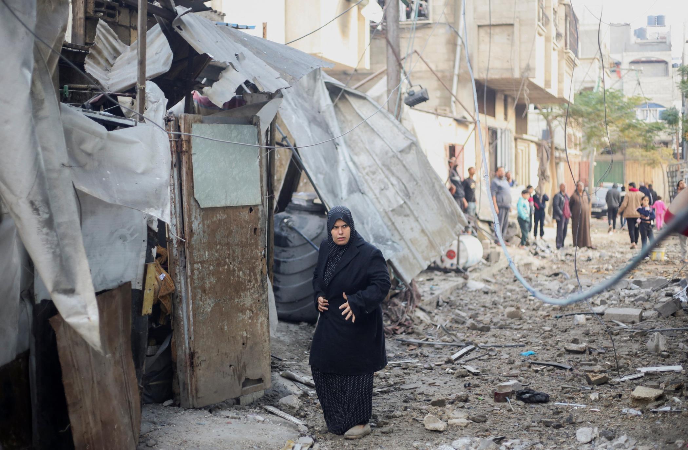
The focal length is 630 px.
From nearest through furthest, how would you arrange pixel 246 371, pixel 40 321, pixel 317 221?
pixel 40 321 < pixel 246 371 < pixel 317 221

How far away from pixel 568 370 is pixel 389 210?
250 cm

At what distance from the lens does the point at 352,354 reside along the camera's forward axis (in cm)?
413

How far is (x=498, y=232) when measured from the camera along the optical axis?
4543 mm

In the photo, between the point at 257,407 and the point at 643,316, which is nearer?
the point at 257,407

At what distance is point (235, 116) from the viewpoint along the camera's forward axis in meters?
4.66

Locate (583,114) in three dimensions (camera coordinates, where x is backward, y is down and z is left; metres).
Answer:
(-25.84, -4.56, -9.88)

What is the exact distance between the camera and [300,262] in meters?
6.77

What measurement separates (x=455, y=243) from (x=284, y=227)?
14.5ft

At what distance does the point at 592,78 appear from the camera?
3145cm

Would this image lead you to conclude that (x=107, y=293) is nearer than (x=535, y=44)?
Yes

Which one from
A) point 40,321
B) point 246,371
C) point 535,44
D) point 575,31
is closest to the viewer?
point 40,321

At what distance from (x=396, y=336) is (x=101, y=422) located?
165 inches

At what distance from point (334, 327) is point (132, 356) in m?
1.28

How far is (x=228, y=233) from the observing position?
14.8 ft

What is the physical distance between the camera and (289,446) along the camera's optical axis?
3.93 meters

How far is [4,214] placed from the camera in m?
3.06

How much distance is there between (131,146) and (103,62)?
2032 mm

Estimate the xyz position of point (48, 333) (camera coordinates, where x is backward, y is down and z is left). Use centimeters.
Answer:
(-333, 57, 157)

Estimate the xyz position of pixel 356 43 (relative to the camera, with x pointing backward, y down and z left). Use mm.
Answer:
(-15445, -4468, -311)

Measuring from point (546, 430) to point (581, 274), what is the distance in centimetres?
808

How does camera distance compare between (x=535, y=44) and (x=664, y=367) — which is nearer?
(x=664, y=367)

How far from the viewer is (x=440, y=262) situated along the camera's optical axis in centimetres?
1057
